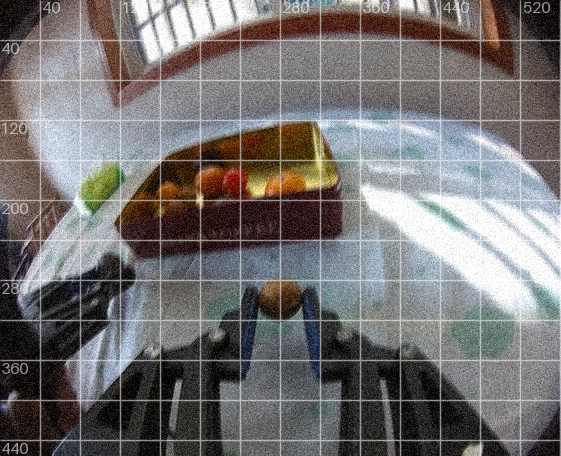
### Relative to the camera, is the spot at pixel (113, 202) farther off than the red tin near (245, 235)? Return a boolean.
True

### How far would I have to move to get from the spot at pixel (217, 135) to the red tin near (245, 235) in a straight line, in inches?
15.3 in.

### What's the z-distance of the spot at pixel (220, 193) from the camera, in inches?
10.5 in.

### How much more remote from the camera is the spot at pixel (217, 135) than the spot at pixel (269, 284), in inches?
13.6 in.

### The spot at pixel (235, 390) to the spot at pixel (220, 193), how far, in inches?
8.8 in.

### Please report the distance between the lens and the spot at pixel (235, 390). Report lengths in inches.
4.3 in.

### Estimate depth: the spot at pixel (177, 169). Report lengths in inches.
12.3 in.

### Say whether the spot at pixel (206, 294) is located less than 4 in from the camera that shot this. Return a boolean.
False

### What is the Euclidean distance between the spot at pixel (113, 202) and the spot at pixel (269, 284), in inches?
17.0 in.

